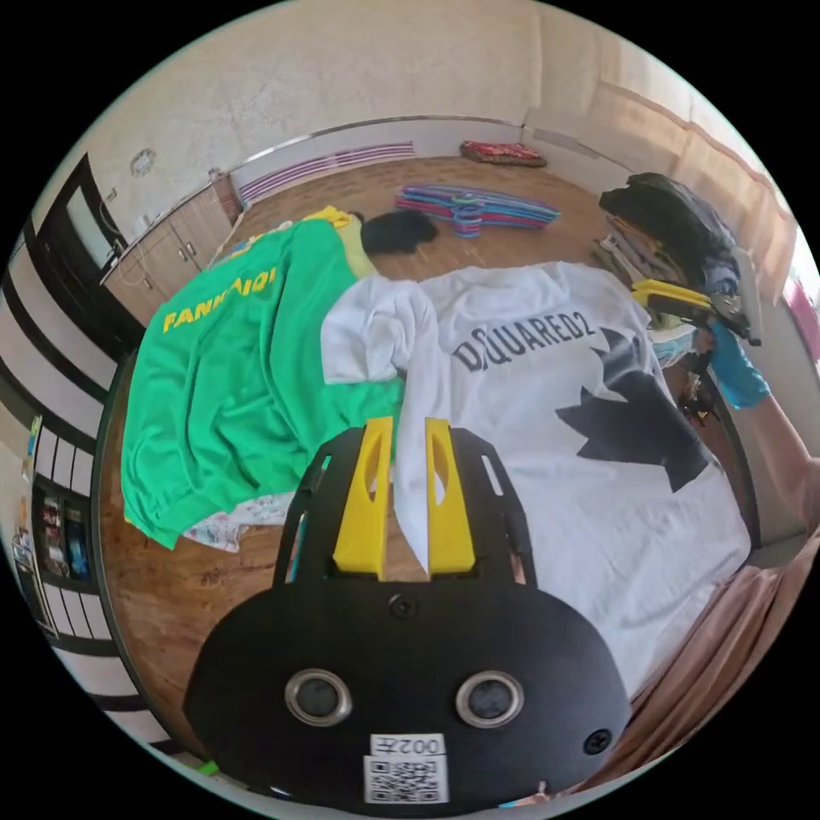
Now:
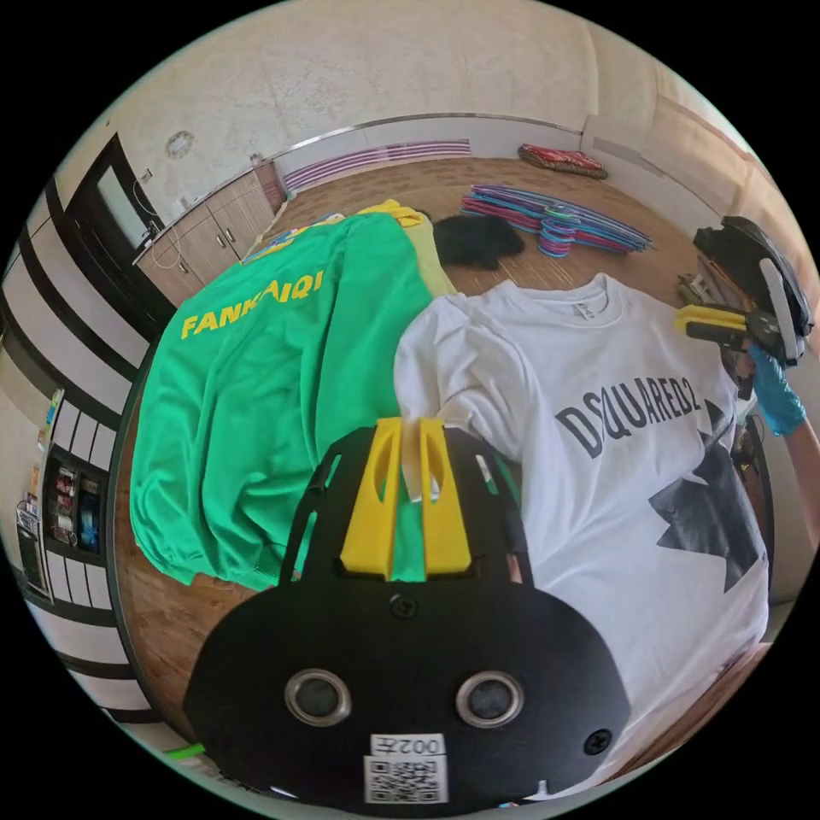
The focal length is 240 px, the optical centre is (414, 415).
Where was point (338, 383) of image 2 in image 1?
[285, 332]
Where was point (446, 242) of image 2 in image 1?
[372, 235]
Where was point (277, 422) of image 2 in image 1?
[243, 370]
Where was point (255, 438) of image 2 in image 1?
[228, 381]
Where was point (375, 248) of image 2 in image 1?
[313, 246]
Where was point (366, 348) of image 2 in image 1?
[304, 310]
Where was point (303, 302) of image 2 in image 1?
[261, 292]
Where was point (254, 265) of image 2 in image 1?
[219, 269]
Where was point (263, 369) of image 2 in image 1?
[233, 339]
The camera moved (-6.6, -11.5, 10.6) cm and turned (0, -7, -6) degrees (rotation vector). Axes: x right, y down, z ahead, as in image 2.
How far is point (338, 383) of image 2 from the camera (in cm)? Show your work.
Match in image 1: (285, 332)
Lens distortion: too large to triangulate
Estimated depth ≈ 25.4 cm
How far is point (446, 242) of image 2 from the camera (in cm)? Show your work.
Match in image 1: (372, 235)
Lens distortion: too large to triangulate
Estimated depth ≈ 43.2 cm
